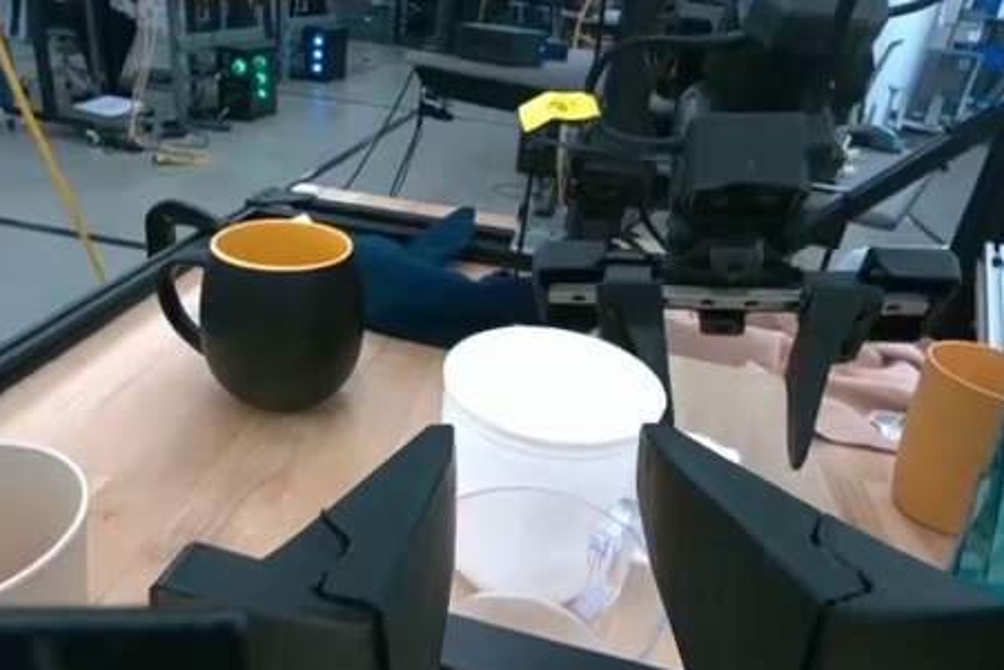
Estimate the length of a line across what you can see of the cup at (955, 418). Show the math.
Real span ≈ 12.0 cm
Edges: (921, 522), (980, 345)
Span in pixels = √((980 − 921)² + (522 − 345)²) = 187 px
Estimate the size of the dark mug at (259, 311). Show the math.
Real span ≈ 14.7 cm
Edges: (159, 297), (364, 326)
Span in pixels = √((364 − 159)² + (326 − 297)²) = 207 px
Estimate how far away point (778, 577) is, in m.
0.065
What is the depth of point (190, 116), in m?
4.672
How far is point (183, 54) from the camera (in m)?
4.416
